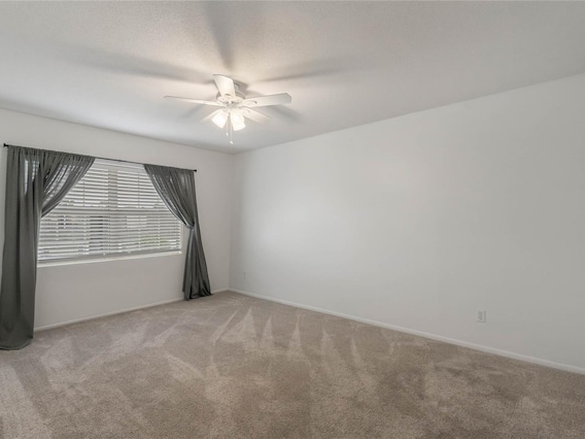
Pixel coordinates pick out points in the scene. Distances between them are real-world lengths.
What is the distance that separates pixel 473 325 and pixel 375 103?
2.50m

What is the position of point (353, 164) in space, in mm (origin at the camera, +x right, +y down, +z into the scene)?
(808, -728, 4109)

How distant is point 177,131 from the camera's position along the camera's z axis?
425 cm

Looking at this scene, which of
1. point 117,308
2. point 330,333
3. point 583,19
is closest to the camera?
point 583,19

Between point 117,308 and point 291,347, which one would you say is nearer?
point 291,347

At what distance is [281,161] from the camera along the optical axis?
4965 millimetres

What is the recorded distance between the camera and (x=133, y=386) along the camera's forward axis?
246 centimetres

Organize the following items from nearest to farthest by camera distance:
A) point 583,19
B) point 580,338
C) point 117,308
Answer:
point 583,19, point 580,338, point 117,308

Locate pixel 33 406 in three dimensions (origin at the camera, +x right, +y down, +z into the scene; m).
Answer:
(-1.83, 1.32, 2.20)

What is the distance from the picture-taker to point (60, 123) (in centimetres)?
378

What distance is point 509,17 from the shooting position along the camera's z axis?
6.19 feet

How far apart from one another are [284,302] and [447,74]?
3.65 meters

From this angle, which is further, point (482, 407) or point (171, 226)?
point (171, 226)

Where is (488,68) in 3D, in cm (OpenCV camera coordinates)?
(159, -123, 253)

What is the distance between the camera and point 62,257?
3.85 metres

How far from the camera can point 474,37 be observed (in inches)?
82.3

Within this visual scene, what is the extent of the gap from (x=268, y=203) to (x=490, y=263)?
3.22 meters

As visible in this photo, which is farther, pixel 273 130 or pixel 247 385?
pixel 273 130

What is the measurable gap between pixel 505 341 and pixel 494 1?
2.86 meters

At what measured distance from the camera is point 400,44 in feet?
7.10

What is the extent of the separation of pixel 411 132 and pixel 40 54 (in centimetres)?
349

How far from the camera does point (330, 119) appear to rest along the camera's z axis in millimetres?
3742

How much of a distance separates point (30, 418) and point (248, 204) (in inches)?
152
